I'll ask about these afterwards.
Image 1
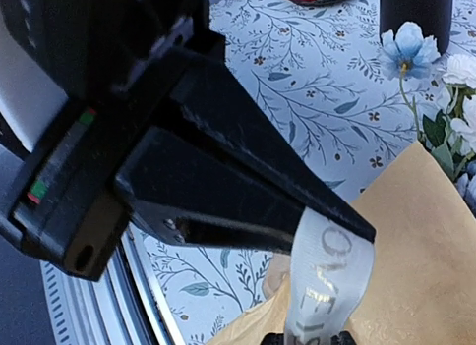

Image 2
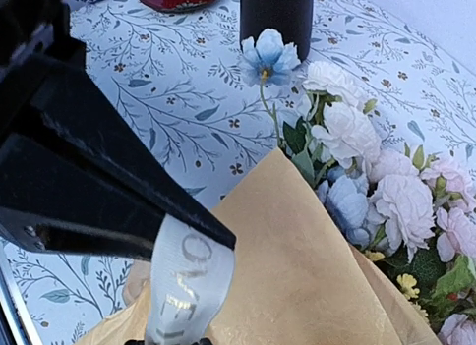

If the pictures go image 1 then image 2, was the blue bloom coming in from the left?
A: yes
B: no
B

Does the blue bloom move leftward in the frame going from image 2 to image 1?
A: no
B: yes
A

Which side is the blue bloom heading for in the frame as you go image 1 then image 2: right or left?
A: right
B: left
B

